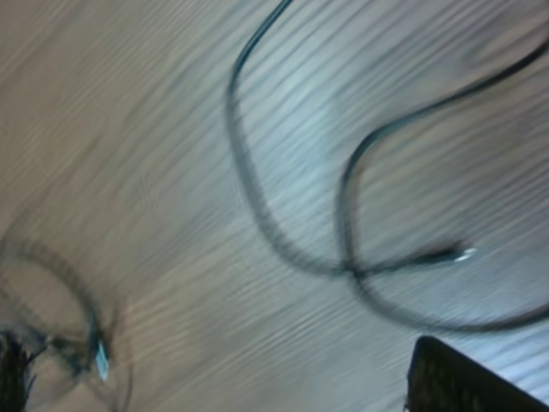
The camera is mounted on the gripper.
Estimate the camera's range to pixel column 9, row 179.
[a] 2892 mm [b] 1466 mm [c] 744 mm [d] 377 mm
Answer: d
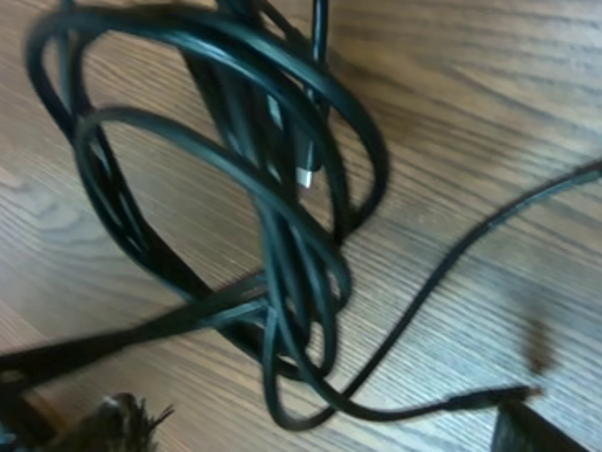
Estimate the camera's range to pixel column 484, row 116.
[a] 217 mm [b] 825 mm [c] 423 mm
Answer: a
